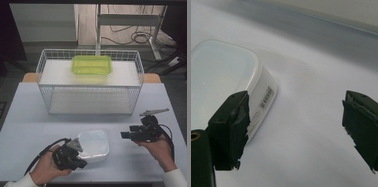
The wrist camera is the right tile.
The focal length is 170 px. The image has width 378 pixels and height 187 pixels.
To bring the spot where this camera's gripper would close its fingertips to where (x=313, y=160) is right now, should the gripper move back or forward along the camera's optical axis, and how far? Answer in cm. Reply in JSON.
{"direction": "forward", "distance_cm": 6.4}

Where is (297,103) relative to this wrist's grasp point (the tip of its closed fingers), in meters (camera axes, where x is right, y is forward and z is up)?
(0.010, 0.098, -0.006)

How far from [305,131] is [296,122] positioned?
16mm

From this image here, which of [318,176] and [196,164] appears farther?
[318,176]

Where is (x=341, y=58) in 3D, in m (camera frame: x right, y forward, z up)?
(0.070, 0.212, 0.044)

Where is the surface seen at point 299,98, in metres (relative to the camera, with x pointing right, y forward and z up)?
(0.019, 0.212, -0.006)

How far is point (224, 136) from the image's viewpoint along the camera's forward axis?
0.069 meters

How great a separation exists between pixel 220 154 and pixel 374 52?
0.197 m

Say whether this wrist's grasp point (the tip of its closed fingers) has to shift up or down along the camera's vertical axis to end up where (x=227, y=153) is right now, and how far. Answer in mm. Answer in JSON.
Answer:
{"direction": "down", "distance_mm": 19}

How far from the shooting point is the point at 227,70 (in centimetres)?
18.5

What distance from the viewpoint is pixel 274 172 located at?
187 millimetres

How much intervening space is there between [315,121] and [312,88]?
0.042 m

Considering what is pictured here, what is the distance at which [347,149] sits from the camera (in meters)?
0.169

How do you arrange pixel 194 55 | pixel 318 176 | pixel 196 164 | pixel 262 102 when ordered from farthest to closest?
1. pixel 194 55
2. pixel 262 102
3. pixel 318 176
4. pixel 196 164

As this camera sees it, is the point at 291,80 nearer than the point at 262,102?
No

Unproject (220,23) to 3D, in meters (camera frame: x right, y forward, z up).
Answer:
(-0.133, 0.350, 0.146)

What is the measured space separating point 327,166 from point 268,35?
213 mm

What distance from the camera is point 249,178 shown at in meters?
0.195

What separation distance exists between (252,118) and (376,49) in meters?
0.166

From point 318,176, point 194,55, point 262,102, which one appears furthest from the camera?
point 194,55

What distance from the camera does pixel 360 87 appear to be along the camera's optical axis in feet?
0.619

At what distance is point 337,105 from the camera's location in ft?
0.624

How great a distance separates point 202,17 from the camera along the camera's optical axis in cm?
38.9

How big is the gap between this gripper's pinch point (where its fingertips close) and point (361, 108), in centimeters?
4.3

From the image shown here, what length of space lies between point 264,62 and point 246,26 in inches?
4.01

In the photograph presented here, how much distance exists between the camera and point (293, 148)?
0.190 m
